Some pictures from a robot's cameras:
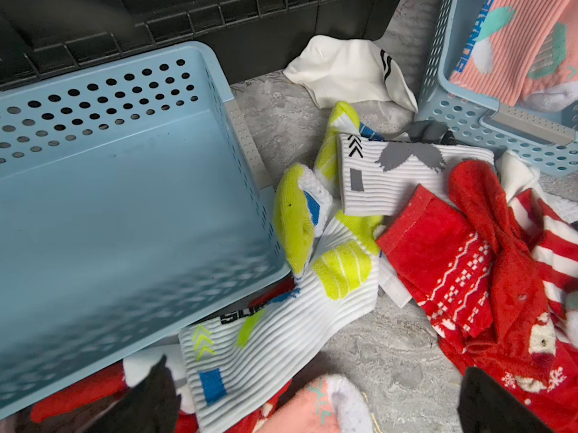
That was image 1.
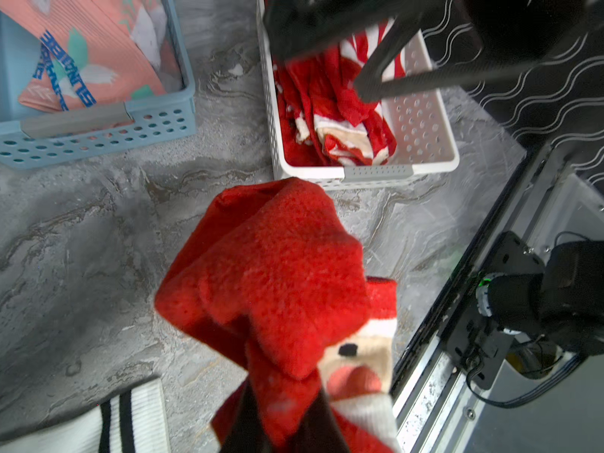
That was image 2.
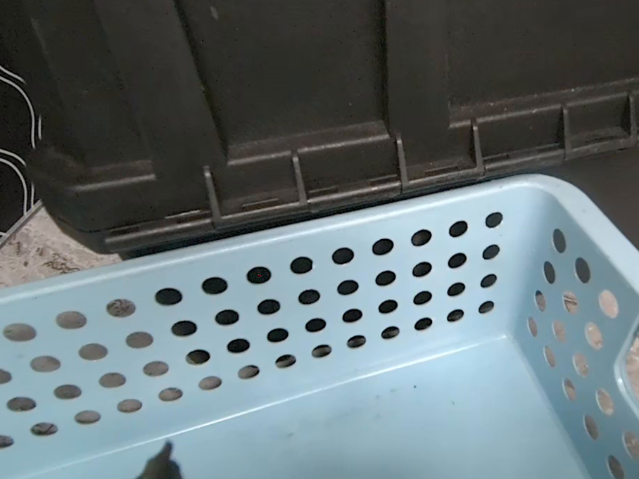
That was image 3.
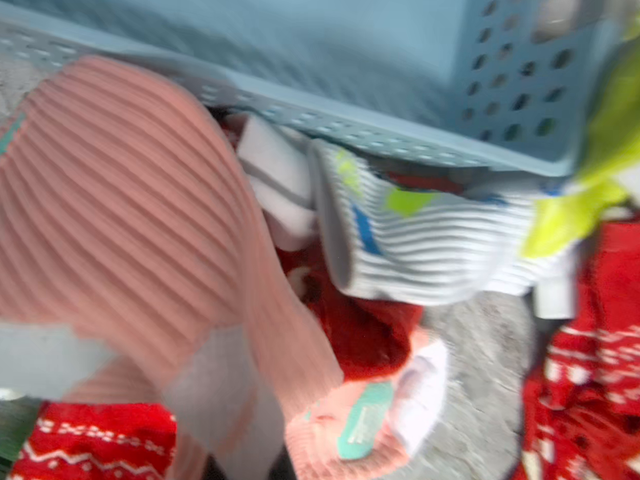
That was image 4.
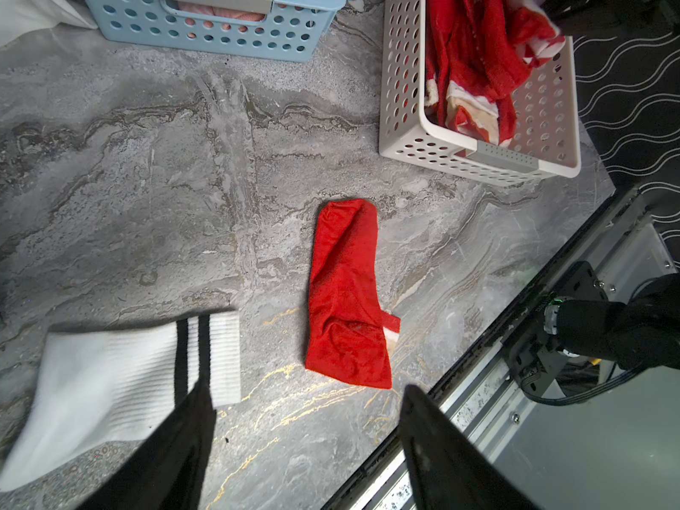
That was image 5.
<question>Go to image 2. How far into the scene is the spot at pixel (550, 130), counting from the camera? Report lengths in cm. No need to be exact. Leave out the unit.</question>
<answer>45</answer>
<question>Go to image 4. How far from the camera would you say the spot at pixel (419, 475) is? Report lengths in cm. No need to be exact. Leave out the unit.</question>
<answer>27</answer>
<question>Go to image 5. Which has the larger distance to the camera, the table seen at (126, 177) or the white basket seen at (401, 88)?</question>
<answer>white basket</answer>
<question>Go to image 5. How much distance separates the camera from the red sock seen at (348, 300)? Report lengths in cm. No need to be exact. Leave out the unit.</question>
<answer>28</answer>
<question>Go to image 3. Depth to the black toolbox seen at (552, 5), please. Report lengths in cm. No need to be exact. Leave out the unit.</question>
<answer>13</answer>
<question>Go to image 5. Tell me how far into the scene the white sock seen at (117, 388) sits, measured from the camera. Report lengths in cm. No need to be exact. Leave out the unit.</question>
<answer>20</answer>
